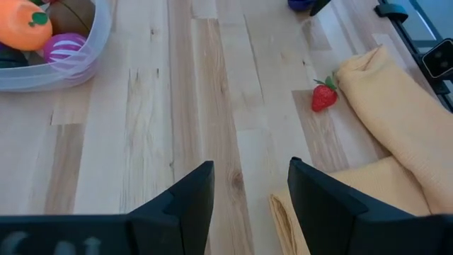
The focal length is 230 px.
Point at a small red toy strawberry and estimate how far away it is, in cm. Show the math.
Pixel: (324, 93)
Edge pixels: (313, 94), (336, 94)
Size in pixels = 336 - 313 = 23 px
Real size ≈ 2.8 cm
Depth = focal length * real size / size in pixels = 230 * 2.8 / 23 = 28.0 cm
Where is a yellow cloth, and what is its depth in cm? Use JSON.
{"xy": [383, 180], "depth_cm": 26.4}
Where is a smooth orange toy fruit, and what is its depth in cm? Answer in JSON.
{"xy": [25, 25], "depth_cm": 23.4}
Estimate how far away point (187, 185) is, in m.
0.08
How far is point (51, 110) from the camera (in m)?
0.27
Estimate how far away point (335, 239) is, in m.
0.07
